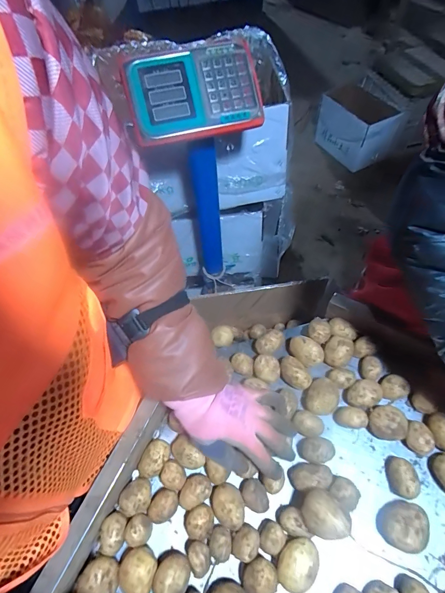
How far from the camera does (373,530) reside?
16.29 inches

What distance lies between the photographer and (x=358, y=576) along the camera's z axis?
0.39m

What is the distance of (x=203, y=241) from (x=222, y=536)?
0.73 metres

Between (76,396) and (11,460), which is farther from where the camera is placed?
(76,396)

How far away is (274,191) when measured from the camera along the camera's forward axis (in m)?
0.92

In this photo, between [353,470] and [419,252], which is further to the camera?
[353,470]

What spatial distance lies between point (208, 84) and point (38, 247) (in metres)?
0.54

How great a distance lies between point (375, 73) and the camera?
191.0cm

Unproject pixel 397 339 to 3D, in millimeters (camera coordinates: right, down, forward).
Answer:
(277, 68, 510)

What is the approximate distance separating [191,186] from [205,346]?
0.56 meters

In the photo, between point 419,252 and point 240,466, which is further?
point 240,466

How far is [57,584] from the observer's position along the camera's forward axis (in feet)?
1.21

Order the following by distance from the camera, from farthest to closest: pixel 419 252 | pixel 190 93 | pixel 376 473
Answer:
pixel 190 93
pixel 376 473
pixel 419 252

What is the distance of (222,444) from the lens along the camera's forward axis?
40.0 cm

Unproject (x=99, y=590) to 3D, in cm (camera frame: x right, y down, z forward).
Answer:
(-13.7, 32.7, 35.8)

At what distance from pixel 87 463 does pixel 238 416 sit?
0.18 metres

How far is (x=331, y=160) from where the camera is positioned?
1.89 m

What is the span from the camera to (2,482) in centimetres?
21.5

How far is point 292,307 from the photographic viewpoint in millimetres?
803

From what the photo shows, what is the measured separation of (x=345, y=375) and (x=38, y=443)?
415 mm

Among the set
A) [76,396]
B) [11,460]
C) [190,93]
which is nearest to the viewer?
[11,460]

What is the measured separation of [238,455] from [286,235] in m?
1.01

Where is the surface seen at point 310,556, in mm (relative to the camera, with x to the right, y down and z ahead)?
(101, 298, 369)
